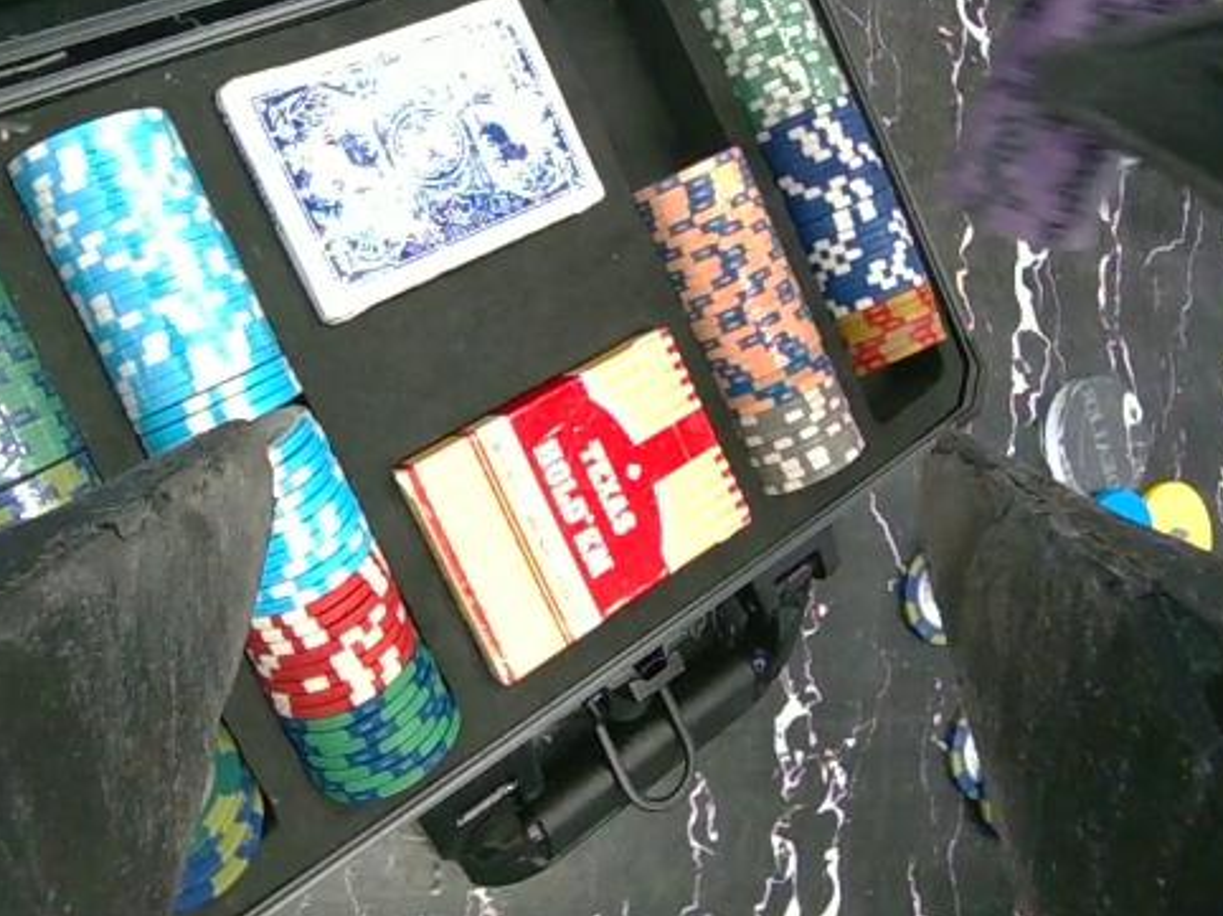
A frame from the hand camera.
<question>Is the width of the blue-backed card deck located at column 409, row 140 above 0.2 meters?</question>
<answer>nope</answer>
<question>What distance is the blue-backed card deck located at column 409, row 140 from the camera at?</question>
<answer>11.7 inches</answer>
